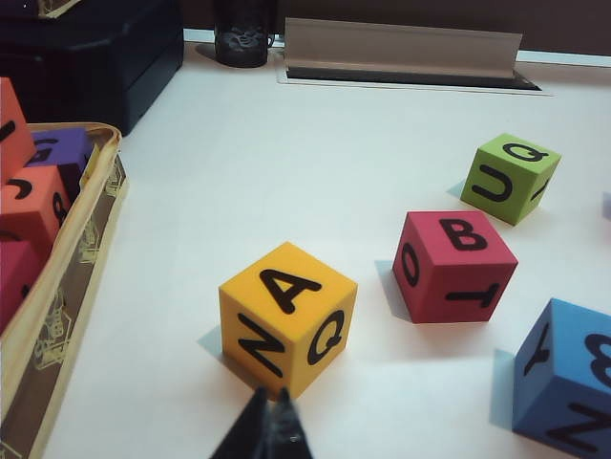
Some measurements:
Is the blue block at [565, 376] located on the left relative to the gripper in this image?
A: Yes
B: No
=> B
How much does the wrist need to advance for the fingertips to be even with the red block at [453, 265]?
A: 5 inches
B: 3 inches
=> A
Distance, please: fingertips to the open fabric case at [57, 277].
A: 6 inches
B: 2 inches
C: 3 inches
D: 13 inches
=> A
How far off is the lime-green block at [508, 176] from the hand's fingertips?
A: 12 inches
B: 22 inches
=> A
Does aligning the hand with the red block at [453, 265] involve moving right?
A: Yes
B: No
=> A
gripper pushed 5 inches where it points... still short of the yellow-orange block at [287, 316]?
A: Yes
B: No
=> B
what depth is the blue block at [565, 376] at
A: 11 inches
B: 7 inches
=> B
